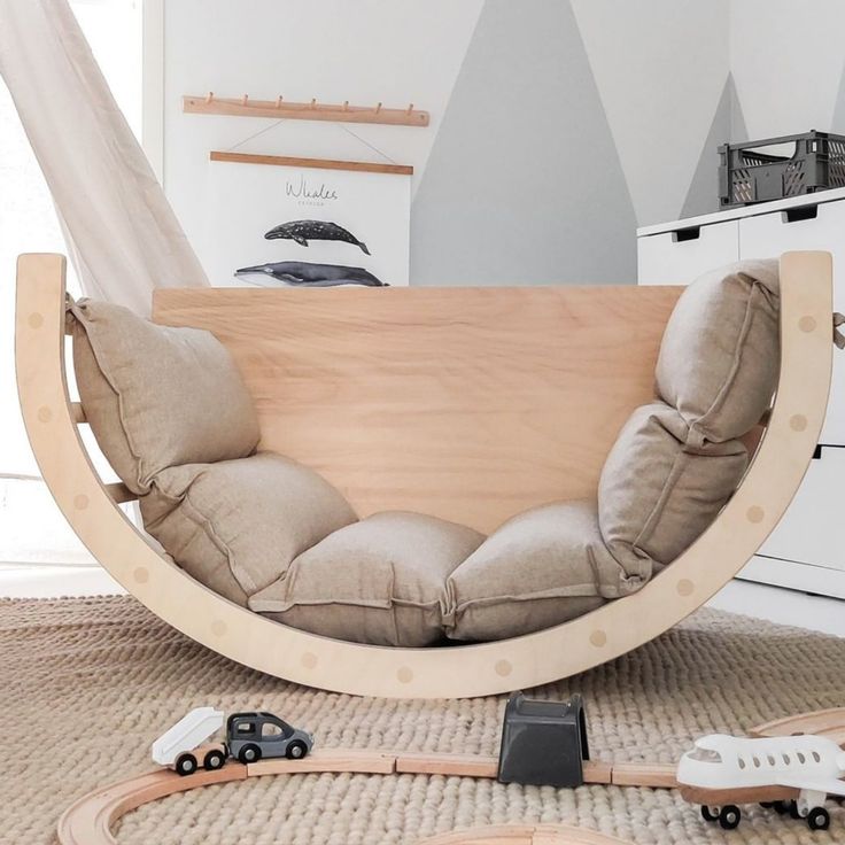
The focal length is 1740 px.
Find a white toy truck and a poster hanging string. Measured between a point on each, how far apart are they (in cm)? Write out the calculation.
White toy truck: pixel (191, 742), depth: about 174.7 cm
Poster hanging string: pixel (333, 124), depth: about 377.1 cm
Offset across the image: about 96.8 cm
Depth offset = 377.1 - 174.7 = 202.4 cm
Total distance = sqrt(offset across the image^2 + depth offset^2) = sqrt(96.8^2 + 202.4^2) = 224.4 cm
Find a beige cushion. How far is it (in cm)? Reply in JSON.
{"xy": [373, 580], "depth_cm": 205.0}
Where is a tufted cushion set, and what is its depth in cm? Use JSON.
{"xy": [415, 553], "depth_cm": 208.6}
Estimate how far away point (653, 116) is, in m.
3.994
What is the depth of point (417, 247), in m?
3.839
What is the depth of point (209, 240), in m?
3.717
